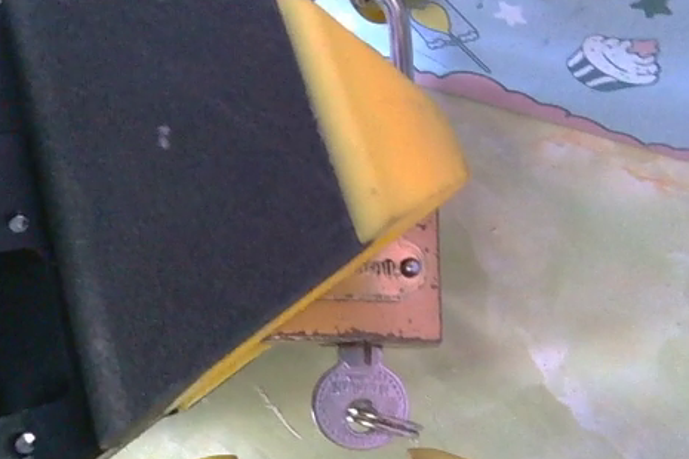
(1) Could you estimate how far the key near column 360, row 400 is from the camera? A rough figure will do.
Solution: 10 cm.
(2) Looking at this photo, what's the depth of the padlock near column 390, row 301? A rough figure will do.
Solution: 9 cm.
